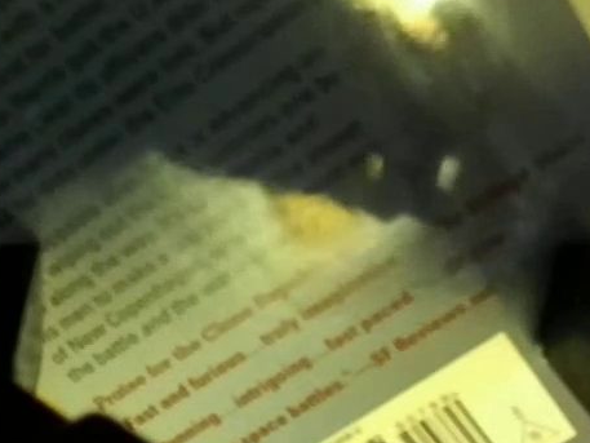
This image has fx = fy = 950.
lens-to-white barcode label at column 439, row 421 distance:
7.0 inches
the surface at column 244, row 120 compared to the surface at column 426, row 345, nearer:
the surface at column 244, row 120
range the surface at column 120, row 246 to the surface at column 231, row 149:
0.9 inches
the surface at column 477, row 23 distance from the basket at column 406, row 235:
not in frame
